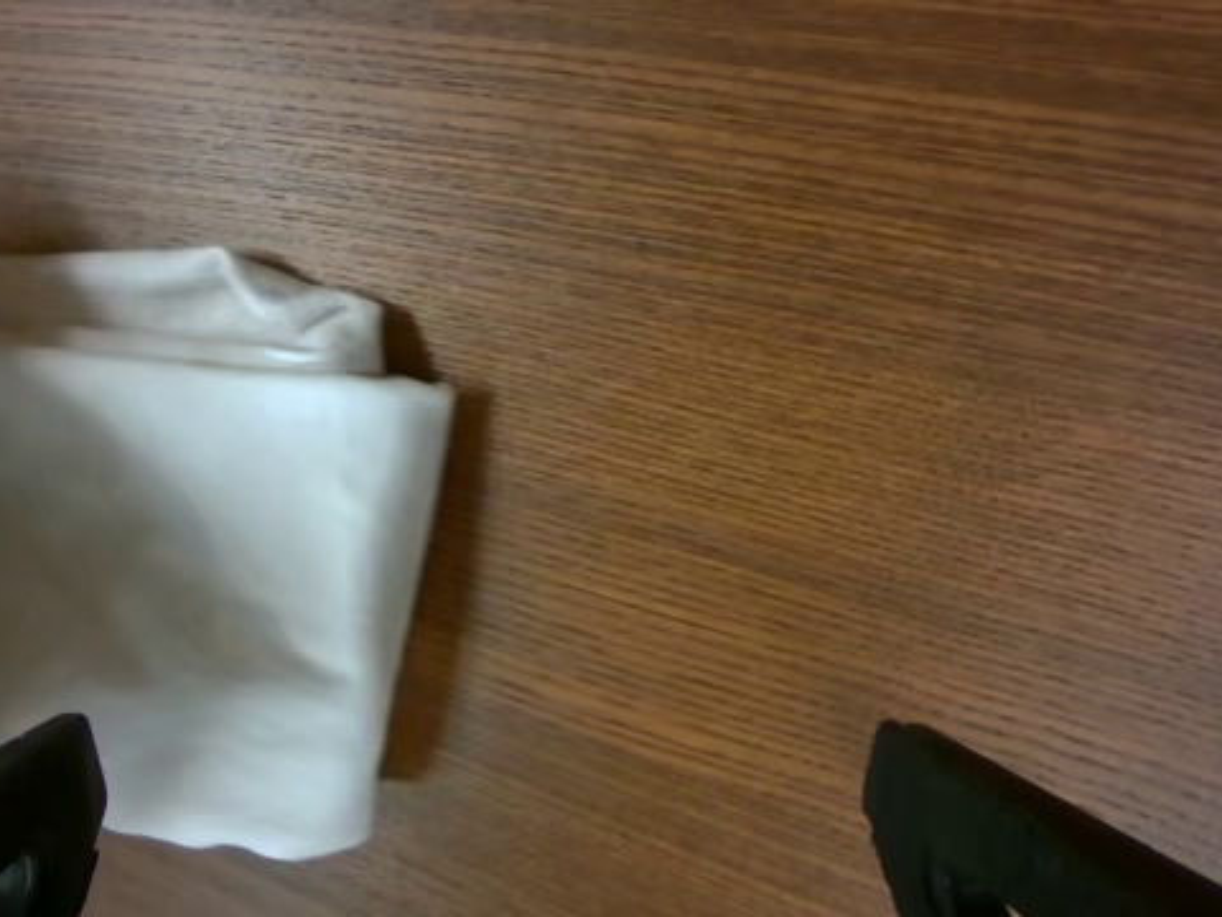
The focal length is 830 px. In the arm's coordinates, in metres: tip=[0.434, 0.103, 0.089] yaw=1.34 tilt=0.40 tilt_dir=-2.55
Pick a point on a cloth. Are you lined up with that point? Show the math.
Cloth: pixel (148, 457)
Going straight down, the gripper lands at: (632, 543)
Gap right in the image ≈ -0.121 m
Gap up in the image ≈ 0.016 m
Image right, in the arm's axes = (cos(yaw), sin(yaw)) = (cos(1.34), sin(1.34)) = (0.229, 0.973)
Image up, in the arm's axes = (-sin(yaw), cos(yaw)) = (-0.973, 0.229)
Move = gap right · image right + gap up · image up = -0.121 · (0.229, 0.973) + 0.016 · (-0.973, 0.229) = (-0.043, -0.114) m
Goal = tip + move = (0.434, 0.103) + (-0.043, -0.114) = (0.391, -0.011) m
Length of the move = √((-0.043)² + (-0.114)²) = 0.122 m
Lined up (within 0.02 m)? 0.122 ≥ 0.02, so no
